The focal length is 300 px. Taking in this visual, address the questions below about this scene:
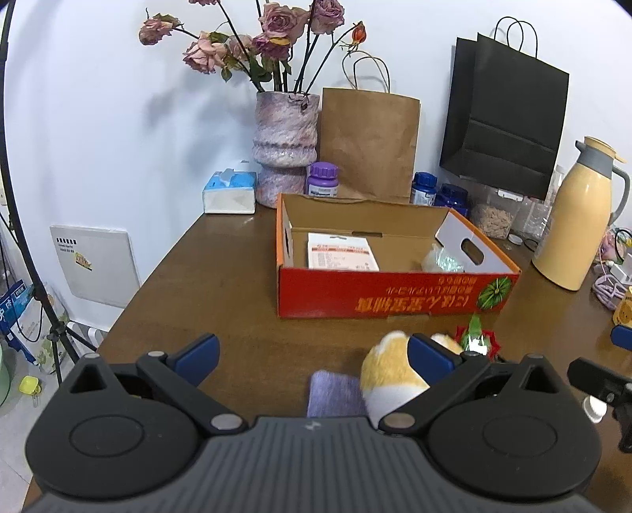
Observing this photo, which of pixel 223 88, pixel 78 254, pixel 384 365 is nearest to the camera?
pixel 384 365

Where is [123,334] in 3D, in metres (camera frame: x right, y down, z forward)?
(-0.216, 0.080, 0.276)

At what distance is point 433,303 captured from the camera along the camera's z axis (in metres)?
0.34

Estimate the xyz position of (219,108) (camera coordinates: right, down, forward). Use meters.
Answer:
(-0.222, -0.363, 0.597)

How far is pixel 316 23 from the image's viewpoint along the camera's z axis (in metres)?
0.35

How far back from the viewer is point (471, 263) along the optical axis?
440 millimetres

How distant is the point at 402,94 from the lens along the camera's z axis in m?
0.56

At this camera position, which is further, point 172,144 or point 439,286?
point 172,144

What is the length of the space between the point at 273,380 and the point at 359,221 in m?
0.34

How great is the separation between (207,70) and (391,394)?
1.622ft

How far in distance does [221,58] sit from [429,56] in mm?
445

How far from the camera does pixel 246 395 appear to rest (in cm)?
24.1

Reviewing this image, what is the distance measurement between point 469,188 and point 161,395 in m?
0.73

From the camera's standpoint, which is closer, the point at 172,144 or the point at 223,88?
the point at 223,88

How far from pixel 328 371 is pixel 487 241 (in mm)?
330

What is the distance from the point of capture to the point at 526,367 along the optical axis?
0.242ft

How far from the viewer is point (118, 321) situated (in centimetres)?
29.1

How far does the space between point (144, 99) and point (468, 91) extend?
0.76 metres

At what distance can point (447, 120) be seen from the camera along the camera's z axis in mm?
567

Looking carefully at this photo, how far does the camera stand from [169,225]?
2.514 ft

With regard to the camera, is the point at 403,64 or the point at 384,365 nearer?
the point at 384,365

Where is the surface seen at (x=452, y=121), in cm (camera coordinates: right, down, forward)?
(30.5, -31.4, 54.6)

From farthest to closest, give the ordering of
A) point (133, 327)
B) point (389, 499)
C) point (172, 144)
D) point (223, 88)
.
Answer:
point (172, 144) → point (223, 88) → point (133, 327) → point (389, 499)
